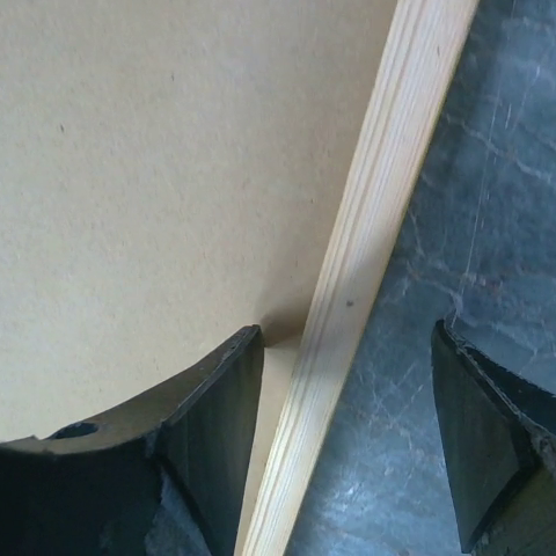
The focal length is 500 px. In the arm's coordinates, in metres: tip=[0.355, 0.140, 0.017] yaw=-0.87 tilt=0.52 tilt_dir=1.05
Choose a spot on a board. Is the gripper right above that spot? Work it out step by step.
Board: pixel (95, 174)
Spot straight below the gripper: (348, 330)
Offset right in the image ≈ -0.076 m
Offset up in the image ≈ 0.045 m
Image right, in the arm's axes = (cos(yaw), sin(yaw)) = (cos(-0.87), sin(-0.87)) = (0.645, -0.764)
Image up, in the arm's axes = (-sin(yaw), cos(yaw)) = (0.764, 0.645)
Move = offset right · image right + offset up · image up = -0.076 · (0.645, -0.764) + 0.045 · (0.764, 0.645) = (-0.015, 0.087) m
Goal = tip + move = (0.355, 0.140) + (-0.015, 0.087) = (0.340, 0.227) m
Distance to move = √((-0.015)² + 0.087²) = 0.088 m
Lined up (within 0.02 m)? 0.088 ≥ 0.02, so no
